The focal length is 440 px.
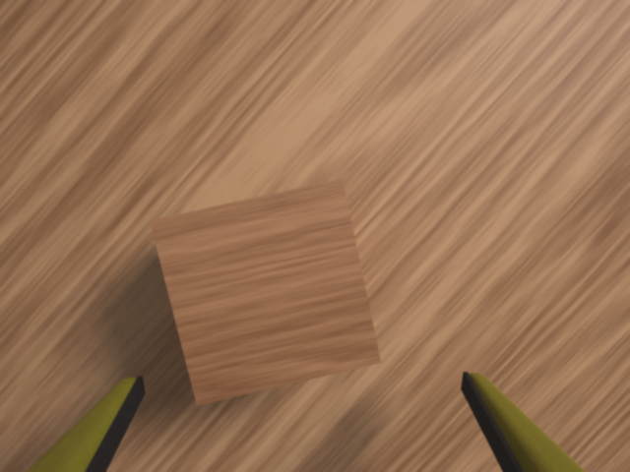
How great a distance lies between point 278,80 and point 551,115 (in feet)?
0.260

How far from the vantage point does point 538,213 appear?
129 mm

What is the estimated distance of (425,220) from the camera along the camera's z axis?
128 mm

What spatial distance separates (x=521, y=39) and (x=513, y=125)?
0.078 ft

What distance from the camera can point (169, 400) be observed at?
0.421 ft

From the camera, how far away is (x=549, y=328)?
133 mm

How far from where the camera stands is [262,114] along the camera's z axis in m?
0.123

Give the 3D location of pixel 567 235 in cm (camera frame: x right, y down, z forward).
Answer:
(7.5, 0.0, 13.0)

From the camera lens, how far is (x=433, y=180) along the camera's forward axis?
0.416 ft

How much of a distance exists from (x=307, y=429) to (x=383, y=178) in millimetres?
78

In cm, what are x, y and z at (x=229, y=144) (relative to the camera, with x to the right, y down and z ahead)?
(-2.4, -2.6, 12.3)

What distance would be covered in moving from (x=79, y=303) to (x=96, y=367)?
0.063 ft

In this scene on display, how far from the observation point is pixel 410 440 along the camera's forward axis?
133 mm

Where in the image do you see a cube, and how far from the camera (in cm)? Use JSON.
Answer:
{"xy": [267, 291], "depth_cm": 8.8}

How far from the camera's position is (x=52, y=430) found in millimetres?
127
